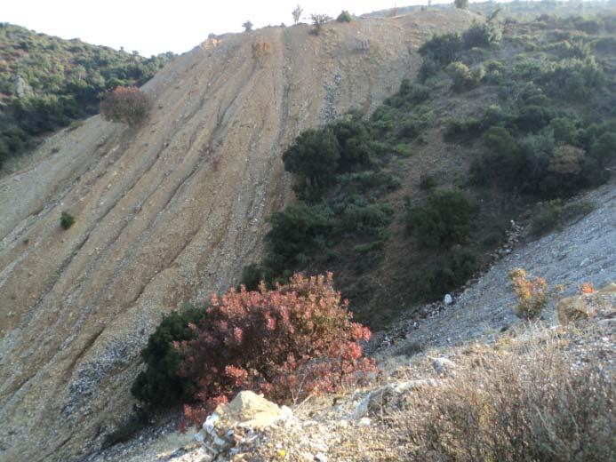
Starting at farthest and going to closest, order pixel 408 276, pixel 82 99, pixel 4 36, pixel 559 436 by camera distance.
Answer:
pixel 4 36 → pixel 82 99 → pixel 408 276 → pixel 559 436

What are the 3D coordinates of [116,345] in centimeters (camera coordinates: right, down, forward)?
(-712, 424, 1511)

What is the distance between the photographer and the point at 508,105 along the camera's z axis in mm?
19859

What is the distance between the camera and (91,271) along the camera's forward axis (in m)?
19.1

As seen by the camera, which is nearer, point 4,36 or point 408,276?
point 408,276

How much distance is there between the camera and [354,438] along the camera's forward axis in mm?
4969

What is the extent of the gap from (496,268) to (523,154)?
564 cm

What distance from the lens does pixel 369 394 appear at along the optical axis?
619 cm

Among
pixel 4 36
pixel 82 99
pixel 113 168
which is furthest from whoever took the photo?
pixel 4 36

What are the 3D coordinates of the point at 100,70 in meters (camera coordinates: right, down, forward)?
(-25.14, -19.39, 49.22)

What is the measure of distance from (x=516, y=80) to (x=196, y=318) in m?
21.4

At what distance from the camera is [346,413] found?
611 centimetres

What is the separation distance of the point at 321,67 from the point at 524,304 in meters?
25.7

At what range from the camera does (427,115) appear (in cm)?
2162

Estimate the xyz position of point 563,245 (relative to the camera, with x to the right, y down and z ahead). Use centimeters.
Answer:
(725, 42, 1157)

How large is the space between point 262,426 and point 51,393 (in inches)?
509

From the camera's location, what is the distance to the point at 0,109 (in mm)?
36812

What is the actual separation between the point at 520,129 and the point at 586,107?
14.1 feet

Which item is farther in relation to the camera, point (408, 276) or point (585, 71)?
point (585, 71)

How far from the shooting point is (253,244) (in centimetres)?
1858

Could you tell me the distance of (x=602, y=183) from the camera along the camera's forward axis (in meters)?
14.1

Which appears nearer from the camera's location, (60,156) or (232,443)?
(232,443)

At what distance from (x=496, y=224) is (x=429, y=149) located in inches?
250
